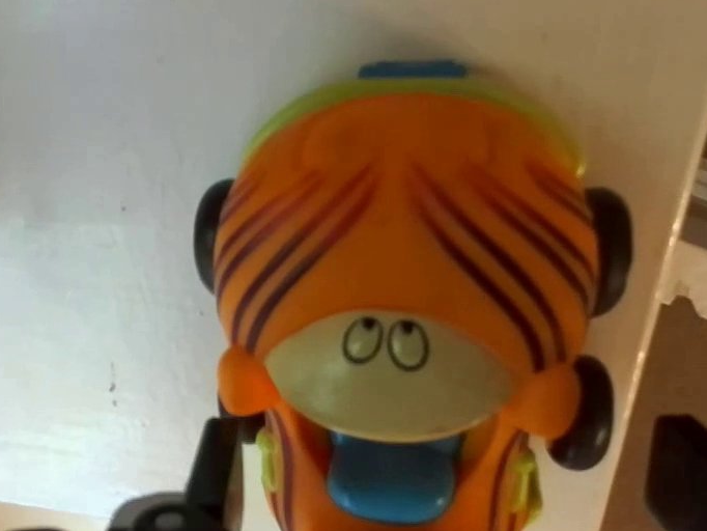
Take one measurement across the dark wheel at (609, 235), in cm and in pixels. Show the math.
True size ≈ 2.5 cm
Endpoints: (607, 189), (614, 306)
Size in pixels = √((614 - 607)² + (306 - 189)²) = 117 px
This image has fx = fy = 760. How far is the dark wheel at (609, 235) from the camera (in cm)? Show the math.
Distance from the camera = focal length × true size / size in pixels = 760 × 2.5 / 117 = 16.2 cm
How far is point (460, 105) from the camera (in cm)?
14.5
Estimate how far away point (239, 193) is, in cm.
15.1
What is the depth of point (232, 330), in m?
0.155
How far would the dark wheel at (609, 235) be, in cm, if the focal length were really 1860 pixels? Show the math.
Distance from the camera = focal length × true size / size in pixels = 1860 × 2.5 / 117 = 39.7 cm
